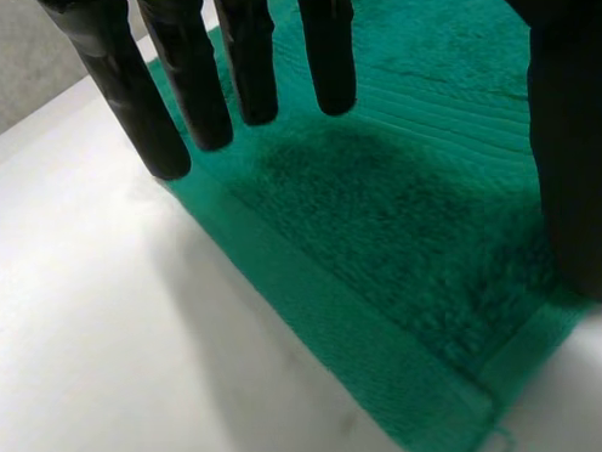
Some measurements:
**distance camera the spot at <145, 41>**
58.2 centimetres

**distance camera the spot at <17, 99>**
56.6 centimetres

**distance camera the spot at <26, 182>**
43.9 centimetres

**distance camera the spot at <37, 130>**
52.2 centimetres

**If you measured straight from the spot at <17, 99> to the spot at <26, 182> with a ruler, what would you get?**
18.4 centimetres

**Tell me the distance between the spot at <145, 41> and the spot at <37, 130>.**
16.2 centimetres

